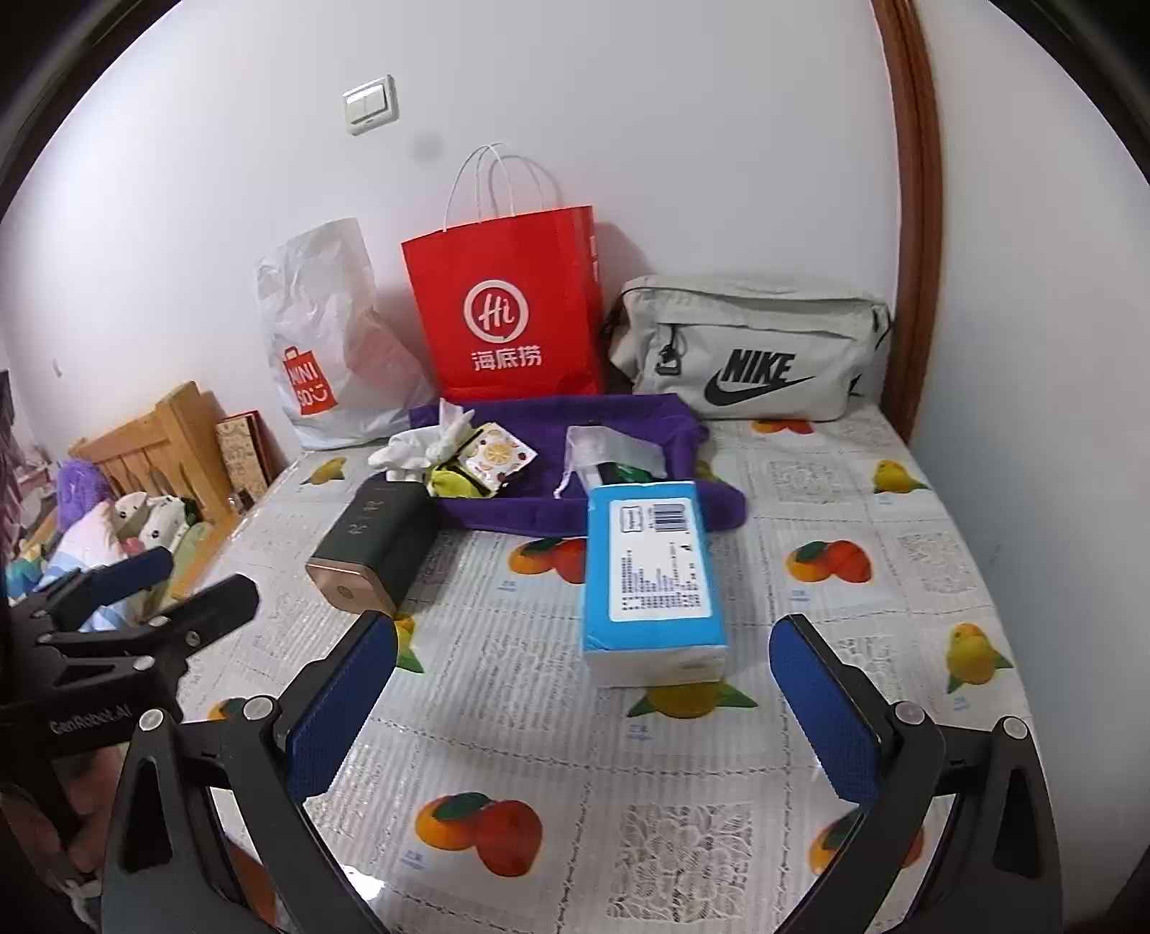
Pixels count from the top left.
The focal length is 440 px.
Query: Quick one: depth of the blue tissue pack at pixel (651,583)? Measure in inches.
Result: about 11.2 in
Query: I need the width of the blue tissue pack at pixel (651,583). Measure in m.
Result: about 0.086 m
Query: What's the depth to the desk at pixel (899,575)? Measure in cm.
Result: about 31.6 cm
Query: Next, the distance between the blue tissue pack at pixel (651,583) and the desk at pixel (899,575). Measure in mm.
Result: about 239 mm
